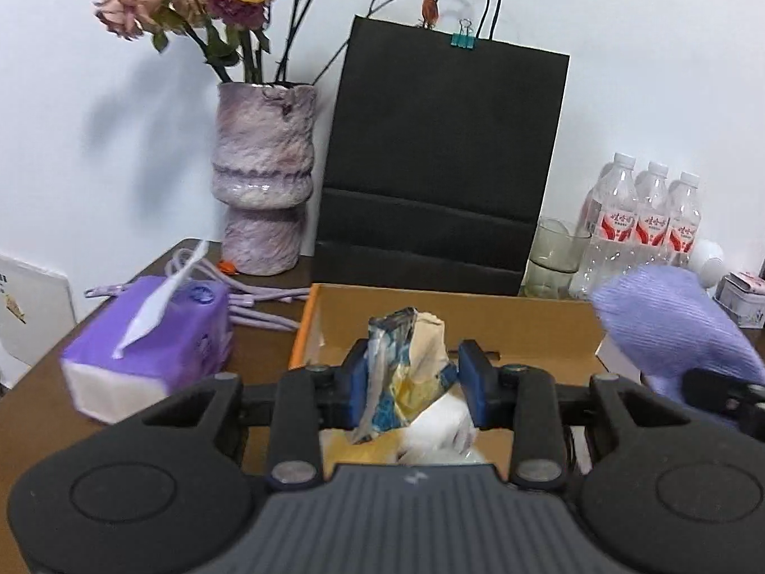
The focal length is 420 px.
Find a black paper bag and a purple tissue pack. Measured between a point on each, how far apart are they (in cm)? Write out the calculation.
Black paper bag: pixel (439, 162), depth ≈ 47.0 cm
Purple tissue pack: pixel (147, 347), depth ≈ 24.0 cm
Difference across the image ≈ 26.8 cm
Depth difference = 47.0 - 24.0 = 23.0 cm
Distance = √(difference across the image² + depth difference²) = √(26.8² + 23.0²) = 35.3 cm
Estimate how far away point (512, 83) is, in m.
0.439
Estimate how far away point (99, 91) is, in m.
0.530
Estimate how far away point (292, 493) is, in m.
0.053
